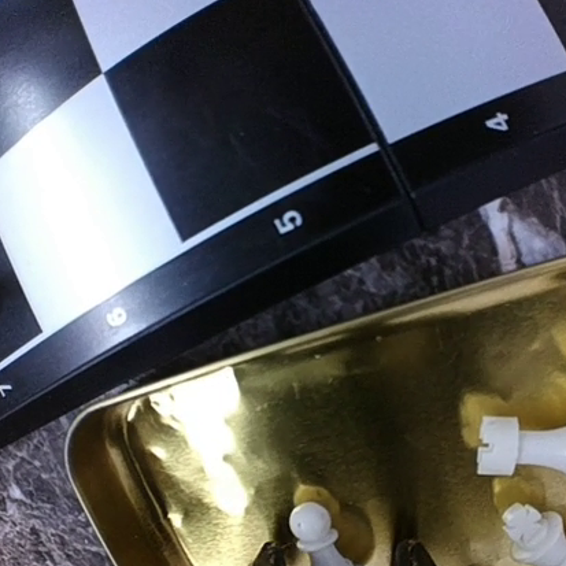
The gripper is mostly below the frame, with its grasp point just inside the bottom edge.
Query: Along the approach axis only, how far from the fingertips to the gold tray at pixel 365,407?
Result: 0.009 meters from the fingertips.
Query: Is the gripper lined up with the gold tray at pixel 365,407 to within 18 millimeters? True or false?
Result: false
